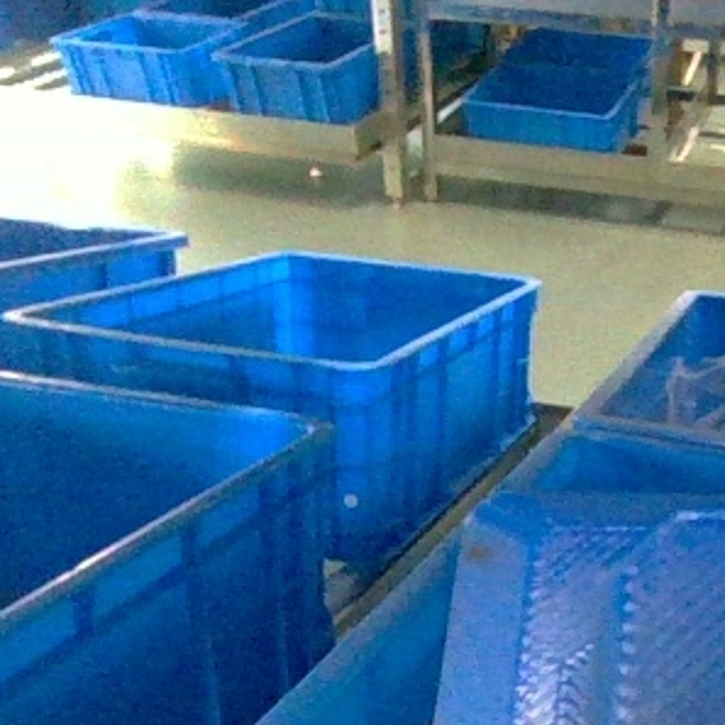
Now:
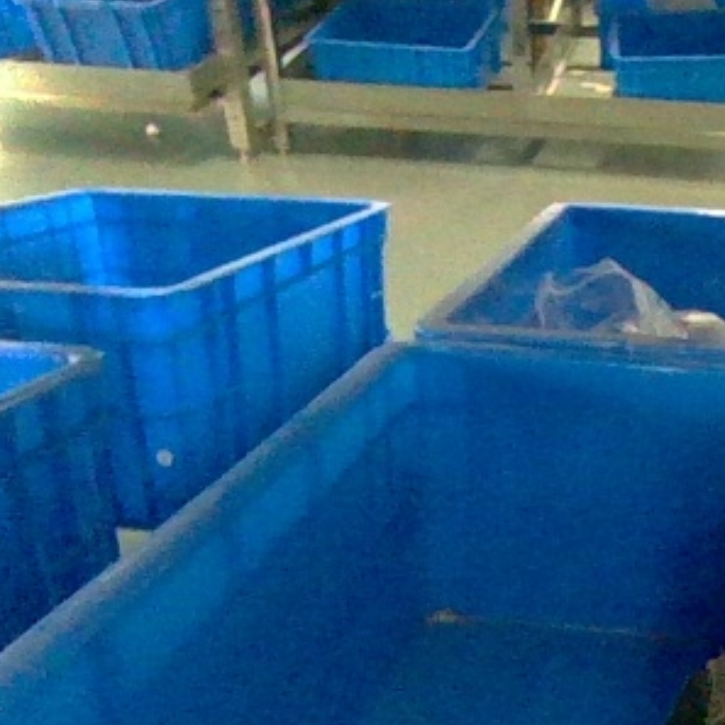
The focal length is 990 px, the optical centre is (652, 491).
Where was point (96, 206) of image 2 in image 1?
[291, 266]
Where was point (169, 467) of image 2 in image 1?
[354, 508]
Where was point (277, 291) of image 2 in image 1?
[448, 362]
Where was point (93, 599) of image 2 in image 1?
[366, 636]
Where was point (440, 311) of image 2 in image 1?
[595, 402]
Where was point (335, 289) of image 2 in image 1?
[492, 357]
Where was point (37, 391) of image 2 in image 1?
[290, 457]
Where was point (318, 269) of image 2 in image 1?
[481, 341]
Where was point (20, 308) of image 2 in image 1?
[253, 371]
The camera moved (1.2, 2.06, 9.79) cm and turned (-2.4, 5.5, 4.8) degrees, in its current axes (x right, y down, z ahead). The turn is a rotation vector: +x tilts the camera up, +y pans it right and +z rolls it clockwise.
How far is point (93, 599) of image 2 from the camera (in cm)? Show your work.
Match in image 1: (366, 636)
Lens distortion: small
Without the rotation = (366, 636) rotated by (2.4, -5.5, -4.8) degrees = (274, 626)
Parallax in x = 274 - 93 = 181 px
Pixels from centre = 274 - 652 = -378 px
Depth = (focal length * move right - pixels from centre * move ahead) / parallax = (990 * 1.2 - (-378) * 9.79) / 181 = (1188 - (-3700.62)) / 181 = 4888.62 / 181 = 27.0 cm
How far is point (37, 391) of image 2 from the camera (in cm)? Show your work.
Match in image 1: (290, 457)
Lens distortion: small
Without the rotation = (290, 457) rotated by (2.4, -5.5, -4.8) degrees = (174, 449)
Parallax in x = 174 - 37 = 137 px
Pixels from centre = 174 - 652 = -478 px
Depth = (focal length * move right - pixels from centre * move ahead) / parallax = (990 * 1.2 - (-478) * 9.79) / 137 = (1188 - (-4679.62)) / 137 = 5867.62 / 137 = 42.8 cm
